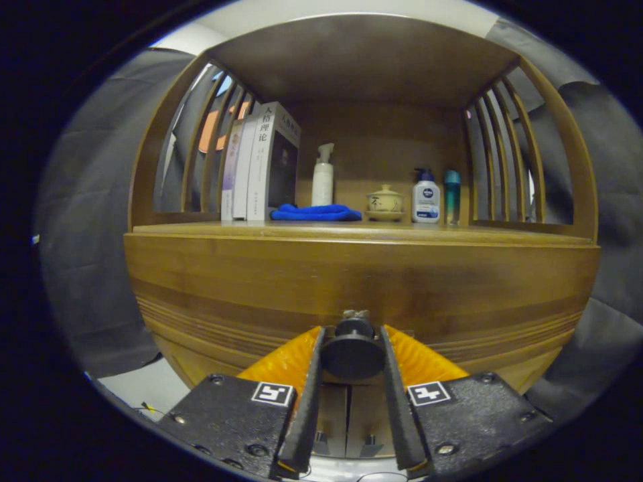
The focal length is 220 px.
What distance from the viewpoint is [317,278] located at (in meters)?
0.14

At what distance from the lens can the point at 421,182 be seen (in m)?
0.41

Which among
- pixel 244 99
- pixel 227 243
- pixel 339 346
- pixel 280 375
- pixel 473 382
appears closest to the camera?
pixel 473 382

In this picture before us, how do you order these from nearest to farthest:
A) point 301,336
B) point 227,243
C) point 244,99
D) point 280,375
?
point 280,375
point 301,336
point 227,243
point 244,99

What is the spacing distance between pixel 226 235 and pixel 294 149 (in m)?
0.38

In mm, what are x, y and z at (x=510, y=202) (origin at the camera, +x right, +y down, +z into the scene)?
(315, -79, 253)

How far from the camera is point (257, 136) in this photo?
1.103ft

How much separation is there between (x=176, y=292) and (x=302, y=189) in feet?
1.30

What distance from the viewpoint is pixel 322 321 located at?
0.14 meters

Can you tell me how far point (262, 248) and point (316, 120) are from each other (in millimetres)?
478

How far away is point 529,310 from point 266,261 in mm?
219

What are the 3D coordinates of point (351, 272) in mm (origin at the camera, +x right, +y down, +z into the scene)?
(19, 22, 132)

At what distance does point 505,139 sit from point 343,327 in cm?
43.7

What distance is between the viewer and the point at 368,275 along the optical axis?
130 mm

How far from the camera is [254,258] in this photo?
0.473ft

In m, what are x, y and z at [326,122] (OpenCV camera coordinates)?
(-0.001, -0.339, 0.460)

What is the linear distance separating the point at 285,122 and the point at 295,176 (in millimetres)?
154

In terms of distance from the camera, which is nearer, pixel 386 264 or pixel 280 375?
pixel 280 375

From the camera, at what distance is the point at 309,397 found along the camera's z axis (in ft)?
0.21

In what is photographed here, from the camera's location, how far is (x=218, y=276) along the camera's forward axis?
0.502ft

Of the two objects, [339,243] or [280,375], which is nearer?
[280,375]

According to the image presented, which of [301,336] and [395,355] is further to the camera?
[301,336]

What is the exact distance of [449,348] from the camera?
124mm
